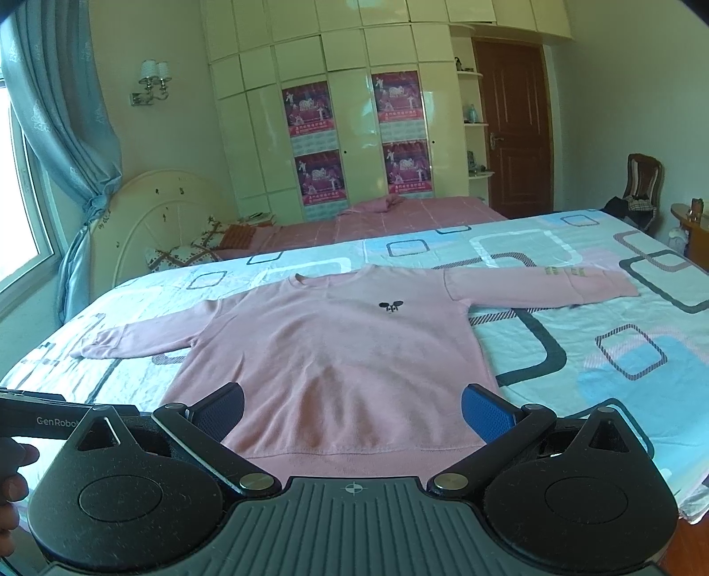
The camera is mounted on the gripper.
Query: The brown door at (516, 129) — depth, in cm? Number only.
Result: 283.2
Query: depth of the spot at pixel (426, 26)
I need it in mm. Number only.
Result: 1997
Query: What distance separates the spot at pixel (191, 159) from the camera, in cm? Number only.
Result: 201.7
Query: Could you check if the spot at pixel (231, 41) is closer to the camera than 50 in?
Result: Nope
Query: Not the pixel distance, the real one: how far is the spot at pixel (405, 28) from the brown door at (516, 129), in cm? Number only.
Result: 159.5
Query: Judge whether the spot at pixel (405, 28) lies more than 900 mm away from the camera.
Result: Yep
